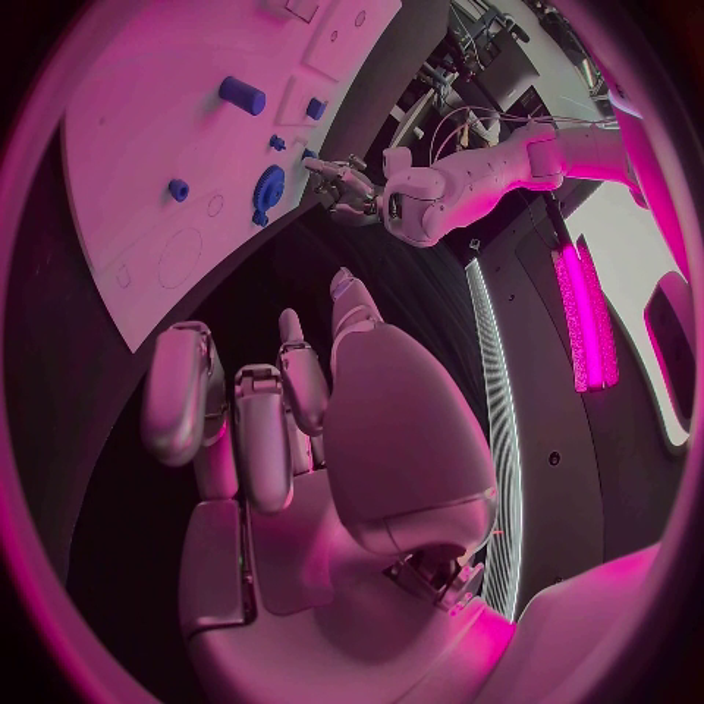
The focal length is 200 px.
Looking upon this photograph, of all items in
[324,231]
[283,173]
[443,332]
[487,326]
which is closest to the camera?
[283,173]

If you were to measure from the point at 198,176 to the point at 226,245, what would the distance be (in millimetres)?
125

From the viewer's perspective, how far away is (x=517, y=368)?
1.225 metres

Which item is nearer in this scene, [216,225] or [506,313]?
[216,225]

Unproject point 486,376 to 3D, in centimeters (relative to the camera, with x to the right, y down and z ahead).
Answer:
(120.8, 16.7, 145.4)

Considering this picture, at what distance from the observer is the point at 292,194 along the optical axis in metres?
0.334

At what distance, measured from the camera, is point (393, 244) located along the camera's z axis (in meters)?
1.376

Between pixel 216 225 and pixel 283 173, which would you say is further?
pixel 283 173

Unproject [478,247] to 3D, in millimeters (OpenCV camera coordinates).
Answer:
(1966, -1248, 2393)

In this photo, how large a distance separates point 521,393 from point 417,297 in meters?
0.989

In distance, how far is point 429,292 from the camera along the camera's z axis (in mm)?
1408

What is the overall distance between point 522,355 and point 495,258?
1.443 metres

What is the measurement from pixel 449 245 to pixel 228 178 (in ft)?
9.885

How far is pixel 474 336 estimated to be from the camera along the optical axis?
1688 mm

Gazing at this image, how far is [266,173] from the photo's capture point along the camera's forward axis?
214 millimetres

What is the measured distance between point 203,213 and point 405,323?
3.356 feet

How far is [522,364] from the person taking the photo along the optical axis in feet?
3.918

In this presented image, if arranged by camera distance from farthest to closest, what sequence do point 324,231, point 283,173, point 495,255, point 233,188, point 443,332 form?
point 495,255 > point 443,332 > point 324,231 > point 283,173 > point 233,188

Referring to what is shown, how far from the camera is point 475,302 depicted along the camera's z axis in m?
2.047

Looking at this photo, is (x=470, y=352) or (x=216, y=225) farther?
(x=470, y=352)

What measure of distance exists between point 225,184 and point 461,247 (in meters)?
3.101

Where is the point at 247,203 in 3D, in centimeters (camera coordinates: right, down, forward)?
(-13.7, -16.5, 22.4)

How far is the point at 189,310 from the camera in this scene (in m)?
0.243
